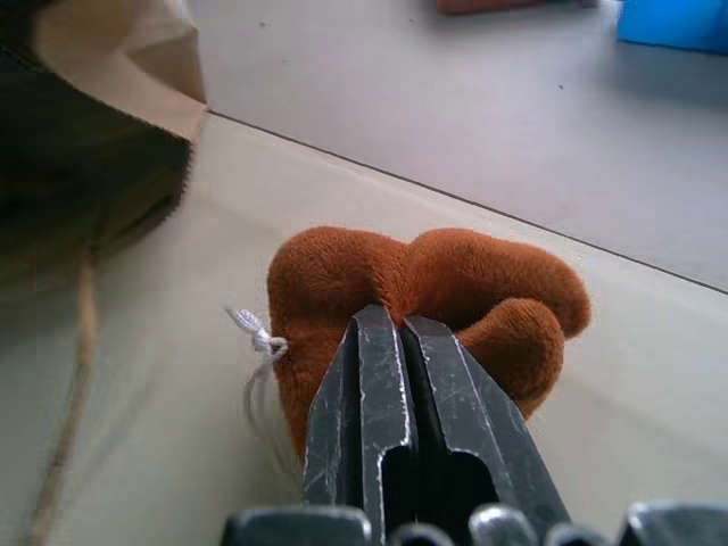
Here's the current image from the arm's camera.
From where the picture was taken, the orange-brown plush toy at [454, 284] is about 0.103 m away.
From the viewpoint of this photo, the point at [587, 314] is 0.102 m away.
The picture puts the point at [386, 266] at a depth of 0.103 m.
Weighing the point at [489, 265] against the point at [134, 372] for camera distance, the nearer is the point at [489, 265].
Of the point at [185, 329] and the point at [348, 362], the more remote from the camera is the point at [185, 329].
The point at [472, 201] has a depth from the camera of 0.176 m.
